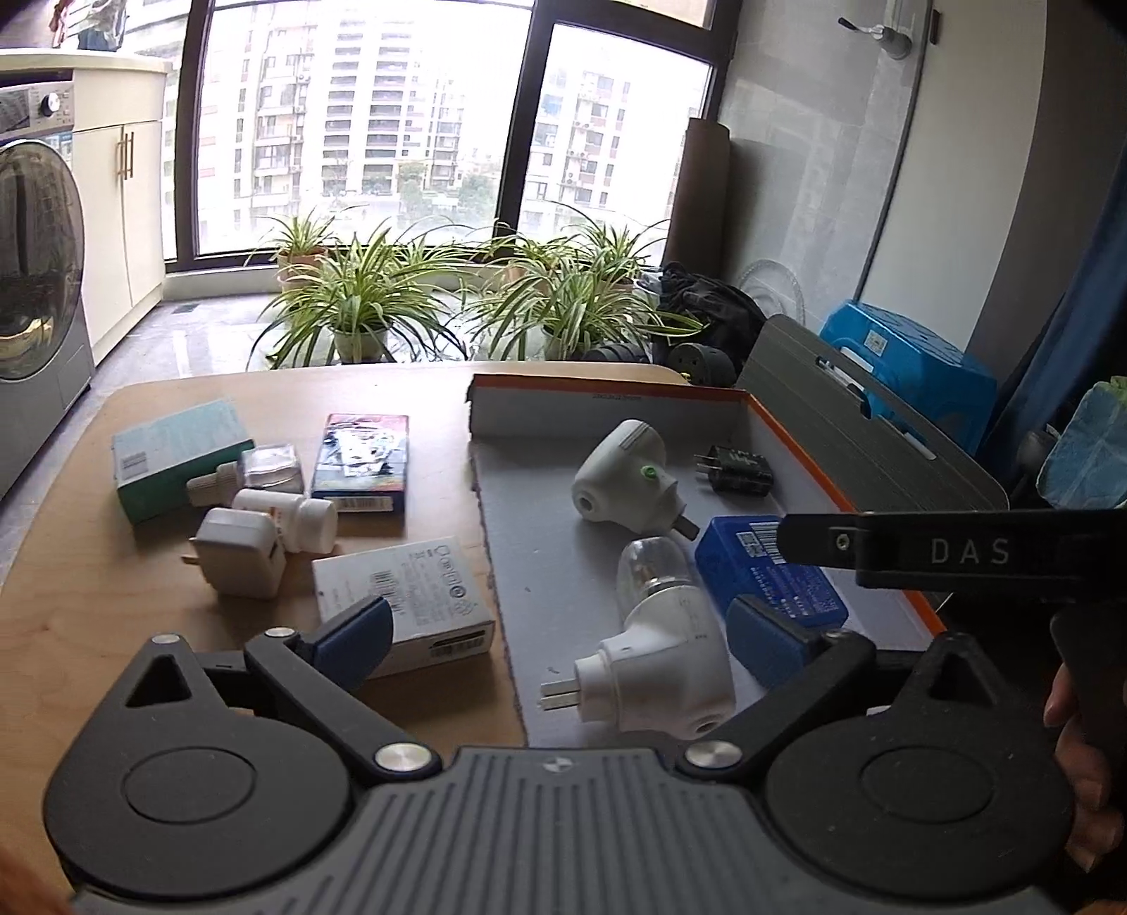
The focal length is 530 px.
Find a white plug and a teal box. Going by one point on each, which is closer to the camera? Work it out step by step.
White plug: at (624, 484), depth ~ 29.7 cm
Teal box: at (158, 455), depth ~ 25.6 cm
Depths: 25.6 < 29.7
Answer: teal box
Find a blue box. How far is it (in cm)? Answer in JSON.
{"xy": [944, 382], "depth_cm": 65.0}
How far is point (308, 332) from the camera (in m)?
1.045
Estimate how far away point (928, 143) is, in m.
0.819
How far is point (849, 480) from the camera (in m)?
0.738
